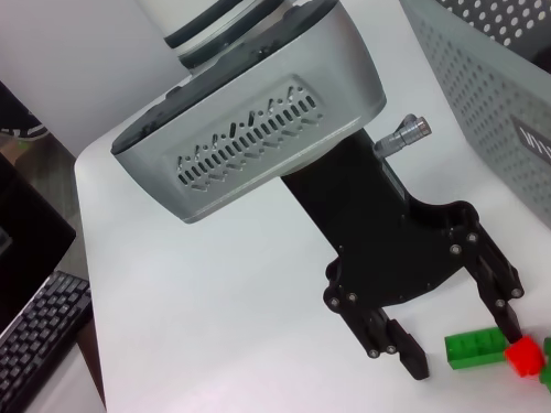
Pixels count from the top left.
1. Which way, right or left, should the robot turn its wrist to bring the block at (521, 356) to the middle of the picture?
right
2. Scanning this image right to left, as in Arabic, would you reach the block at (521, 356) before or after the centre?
before
